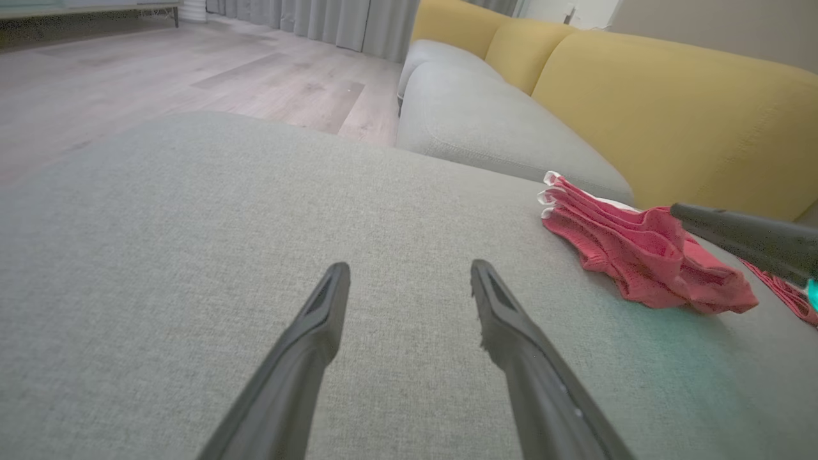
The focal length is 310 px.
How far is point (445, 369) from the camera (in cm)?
19.3
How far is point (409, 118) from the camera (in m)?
0.920
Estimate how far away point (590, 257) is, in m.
0.288
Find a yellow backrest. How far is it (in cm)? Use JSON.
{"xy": [671, 109], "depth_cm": 74.6}
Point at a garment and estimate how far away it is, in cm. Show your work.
Position in the image: (639, 255)
Edge pixels: (633, 301), (661, 207)
Span in pixels = √((661 - 633)² + (301 - 207)²) = 98 px
Real span ≈ 9.2 cm
Distance from the camera = focal length · real span / span in pixels = 310 · 9.2 / 98 = 29.1 cm
